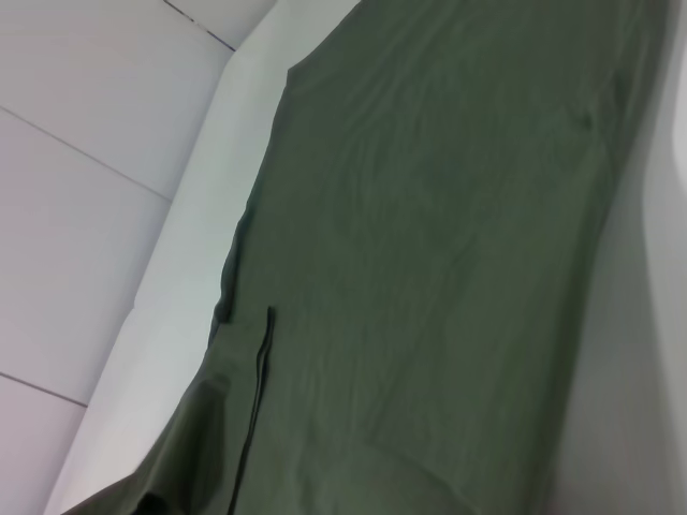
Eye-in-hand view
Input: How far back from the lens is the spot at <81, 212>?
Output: 108.4 centimeters from the camera.
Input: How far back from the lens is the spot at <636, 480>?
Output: 24.9 centimeters from the camera.
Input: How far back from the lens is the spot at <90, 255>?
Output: 107.5 centimeters from the camera.
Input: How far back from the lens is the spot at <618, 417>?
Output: 26.5 centimeters from the camera.
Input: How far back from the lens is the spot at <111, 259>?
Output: 109.6 centimeters from the camera.
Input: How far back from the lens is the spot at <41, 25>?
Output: 111.6 centimeters from the camera.
